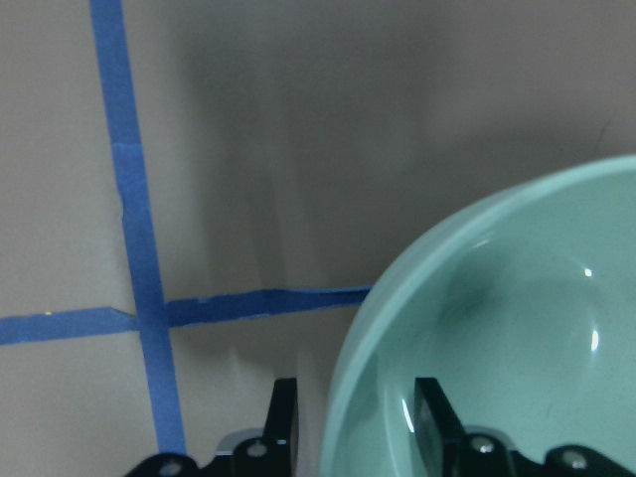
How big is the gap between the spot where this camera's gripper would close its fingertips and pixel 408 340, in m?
0.03

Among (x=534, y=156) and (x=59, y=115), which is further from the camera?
(x=534, y=156)

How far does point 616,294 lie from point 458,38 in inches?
4.23

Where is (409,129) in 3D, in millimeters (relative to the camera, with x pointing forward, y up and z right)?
(164, 39, 32)

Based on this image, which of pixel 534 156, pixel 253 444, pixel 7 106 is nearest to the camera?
pixel 253 444

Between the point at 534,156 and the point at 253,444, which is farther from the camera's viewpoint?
the point at 534,156

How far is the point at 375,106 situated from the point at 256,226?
0.06 metres

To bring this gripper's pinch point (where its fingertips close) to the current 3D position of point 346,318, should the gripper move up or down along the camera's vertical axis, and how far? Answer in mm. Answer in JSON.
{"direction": "up", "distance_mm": 28}

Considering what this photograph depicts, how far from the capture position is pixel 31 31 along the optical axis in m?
0.14

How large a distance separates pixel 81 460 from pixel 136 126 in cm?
12.2

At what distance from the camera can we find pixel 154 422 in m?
0.17

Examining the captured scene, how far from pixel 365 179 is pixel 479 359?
0.08m

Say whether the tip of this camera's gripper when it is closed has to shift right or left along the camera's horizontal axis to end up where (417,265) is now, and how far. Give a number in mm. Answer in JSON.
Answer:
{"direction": "right", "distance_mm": 20}

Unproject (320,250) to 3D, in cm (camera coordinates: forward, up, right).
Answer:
(16.7, -0.4, 0.0)

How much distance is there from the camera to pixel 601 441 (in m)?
0.17

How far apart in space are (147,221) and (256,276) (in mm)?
42

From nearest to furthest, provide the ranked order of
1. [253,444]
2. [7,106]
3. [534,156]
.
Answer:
[253,444]
[7,106]
[534,156]

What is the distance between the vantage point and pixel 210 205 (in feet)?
0.52

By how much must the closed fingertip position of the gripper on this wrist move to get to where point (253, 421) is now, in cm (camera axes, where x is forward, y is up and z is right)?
(1.3, -1.1, -3.8)

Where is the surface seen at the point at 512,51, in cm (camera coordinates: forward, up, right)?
(16.4, 6.7, 6.8)

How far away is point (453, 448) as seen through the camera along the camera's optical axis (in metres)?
0.12

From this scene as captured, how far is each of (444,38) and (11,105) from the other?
0.15m

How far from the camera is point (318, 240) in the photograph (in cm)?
16.6

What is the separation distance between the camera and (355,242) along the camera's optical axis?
16.8 cm

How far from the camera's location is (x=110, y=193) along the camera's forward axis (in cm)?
15.5

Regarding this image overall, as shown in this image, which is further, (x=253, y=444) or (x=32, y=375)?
(x=32, y=375)

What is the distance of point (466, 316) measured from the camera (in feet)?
0.55
